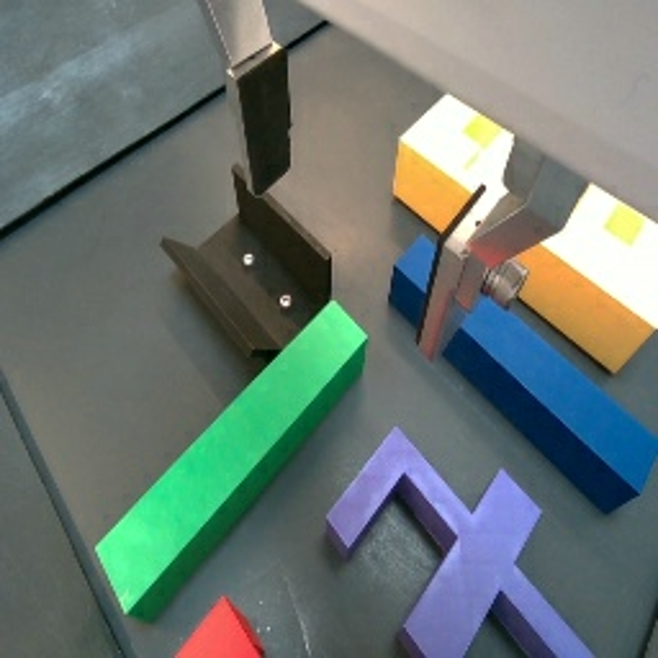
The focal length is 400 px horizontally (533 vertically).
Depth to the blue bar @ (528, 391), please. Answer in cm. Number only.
27.9
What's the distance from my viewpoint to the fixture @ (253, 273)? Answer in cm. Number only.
36.0
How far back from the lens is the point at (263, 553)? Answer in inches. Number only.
10.5
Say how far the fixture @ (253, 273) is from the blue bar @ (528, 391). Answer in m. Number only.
0.232
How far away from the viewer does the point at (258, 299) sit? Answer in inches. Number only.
13.7
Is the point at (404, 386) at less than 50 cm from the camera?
Yes.
